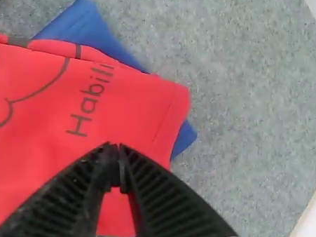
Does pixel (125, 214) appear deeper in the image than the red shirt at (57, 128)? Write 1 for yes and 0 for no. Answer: 1
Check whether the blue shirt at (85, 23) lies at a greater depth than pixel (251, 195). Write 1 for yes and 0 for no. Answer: 0
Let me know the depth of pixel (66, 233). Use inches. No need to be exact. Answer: 3in
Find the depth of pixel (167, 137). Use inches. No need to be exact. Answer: 11in
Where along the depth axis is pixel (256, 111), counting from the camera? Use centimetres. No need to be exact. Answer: 39cm
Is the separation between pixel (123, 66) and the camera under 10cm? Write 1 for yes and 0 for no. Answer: 0
